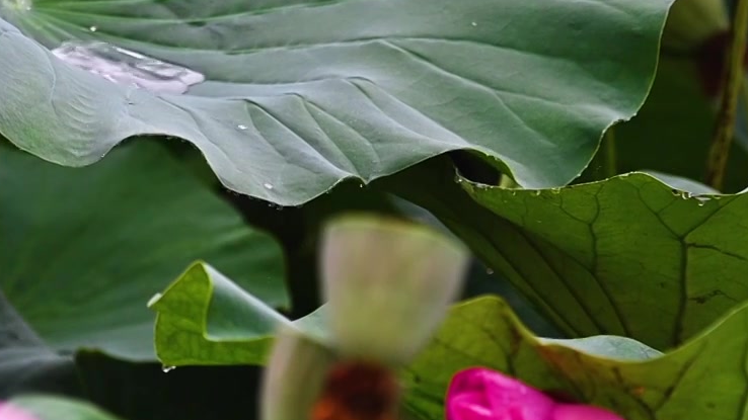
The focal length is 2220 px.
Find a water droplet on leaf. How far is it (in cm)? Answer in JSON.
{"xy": [128, 67], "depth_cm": 97.4}
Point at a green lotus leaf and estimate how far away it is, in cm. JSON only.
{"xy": [50, 229], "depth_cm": 127.2}
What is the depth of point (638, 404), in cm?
76.5
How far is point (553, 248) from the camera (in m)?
0.89
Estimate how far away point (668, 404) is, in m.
0.77
